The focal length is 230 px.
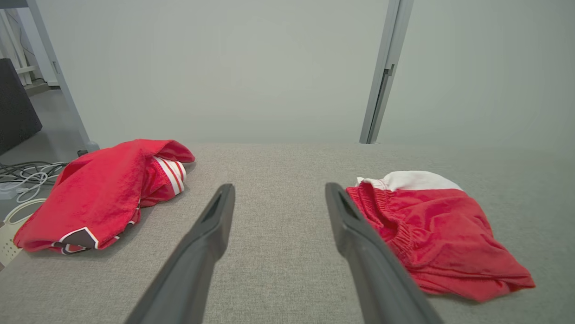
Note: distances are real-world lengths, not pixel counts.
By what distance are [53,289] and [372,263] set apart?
317 millimetres

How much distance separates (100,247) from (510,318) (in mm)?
419

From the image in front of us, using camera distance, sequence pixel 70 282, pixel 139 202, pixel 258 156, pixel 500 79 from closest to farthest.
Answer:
1. pixel 70 282
2. pixel 139 202
3. pixel 258 156
4. pixel 500 79

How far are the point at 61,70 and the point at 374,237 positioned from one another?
98.3 cm

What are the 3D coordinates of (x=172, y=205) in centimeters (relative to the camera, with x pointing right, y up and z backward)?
(-16.2, -6.1, -31.5)

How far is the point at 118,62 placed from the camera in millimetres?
670

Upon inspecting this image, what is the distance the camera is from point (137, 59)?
2.200 ft

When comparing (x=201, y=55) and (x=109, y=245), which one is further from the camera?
(x=201, y=55)

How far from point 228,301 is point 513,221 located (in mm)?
379

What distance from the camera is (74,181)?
0.273 metres

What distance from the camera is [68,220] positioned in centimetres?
24.0

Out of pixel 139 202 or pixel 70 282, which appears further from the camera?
pixel 139 202

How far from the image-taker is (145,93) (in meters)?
0.719

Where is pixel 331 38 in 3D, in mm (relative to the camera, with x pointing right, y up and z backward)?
(126, 355, -671)

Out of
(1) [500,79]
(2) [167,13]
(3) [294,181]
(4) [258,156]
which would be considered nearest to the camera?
(3) [294,181]

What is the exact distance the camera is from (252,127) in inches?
31.26

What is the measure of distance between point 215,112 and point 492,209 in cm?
73.5

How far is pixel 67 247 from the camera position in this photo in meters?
0.231

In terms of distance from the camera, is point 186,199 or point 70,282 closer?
point 70,282

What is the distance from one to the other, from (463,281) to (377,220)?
0.094m

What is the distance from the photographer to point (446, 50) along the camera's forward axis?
2.293ft

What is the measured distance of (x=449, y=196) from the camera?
0.917 feet

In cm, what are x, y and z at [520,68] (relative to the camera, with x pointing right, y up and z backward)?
(76.7, 30.9, -72.4)
